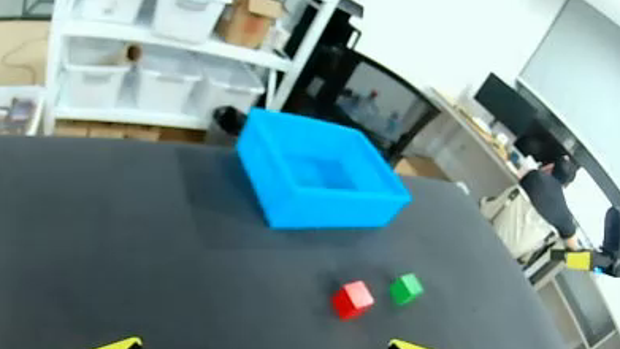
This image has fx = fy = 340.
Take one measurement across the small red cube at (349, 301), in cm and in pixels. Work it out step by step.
Actual span ≈ 4.3 cm
Edge pixels: (334, 309), (368, 292)
Span in the image = √((368 - 334)² + (309 - 292)²) = 38 px
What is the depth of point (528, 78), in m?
2.411
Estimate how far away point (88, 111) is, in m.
1.291
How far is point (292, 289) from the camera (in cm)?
35.6
